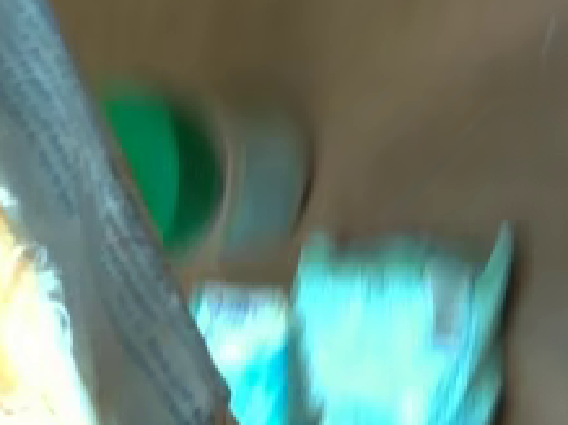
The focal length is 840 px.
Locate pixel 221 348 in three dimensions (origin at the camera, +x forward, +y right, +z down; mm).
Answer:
(355, -27, 57)

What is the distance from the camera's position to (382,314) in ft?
1.045

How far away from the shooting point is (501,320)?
320mm

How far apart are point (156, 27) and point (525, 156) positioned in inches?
7.42

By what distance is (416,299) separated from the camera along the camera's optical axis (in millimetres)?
314

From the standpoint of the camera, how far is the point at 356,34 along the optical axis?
35.2 cm

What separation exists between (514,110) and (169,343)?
0.245 meters

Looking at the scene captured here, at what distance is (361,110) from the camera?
351mm

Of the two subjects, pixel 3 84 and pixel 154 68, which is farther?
pixel 154 68

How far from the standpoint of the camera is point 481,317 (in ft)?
1.003

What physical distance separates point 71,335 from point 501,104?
260 mm

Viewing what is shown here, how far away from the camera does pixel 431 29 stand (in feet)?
1.099

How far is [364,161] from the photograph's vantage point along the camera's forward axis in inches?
13.77

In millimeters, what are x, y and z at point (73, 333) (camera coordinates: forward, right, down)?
(88, -22, 13)

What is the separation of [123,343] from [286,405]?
0.831 ft

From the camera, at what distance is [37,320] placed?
87 millimetres

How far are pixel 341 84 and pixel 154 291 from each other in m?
0.265

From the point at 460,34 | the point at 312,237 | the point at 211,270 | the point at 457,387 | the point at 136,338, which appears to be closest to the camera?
the point at 136,338

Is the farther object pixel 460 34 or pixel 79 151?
pixel 460 34

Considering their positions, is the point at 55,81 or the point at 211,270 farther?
the point at 211,270

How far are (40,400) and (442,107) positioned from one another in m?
0.266

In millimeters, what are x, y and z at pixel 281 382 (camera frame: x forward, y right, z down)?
(339, -2, 67)

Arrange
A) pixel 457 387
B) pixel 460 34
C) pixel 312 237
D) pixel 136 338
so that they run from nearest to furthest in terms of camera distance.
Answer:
pixel 136 338 < pixel 457 387 < pixel 460 34 < pixel 312 237
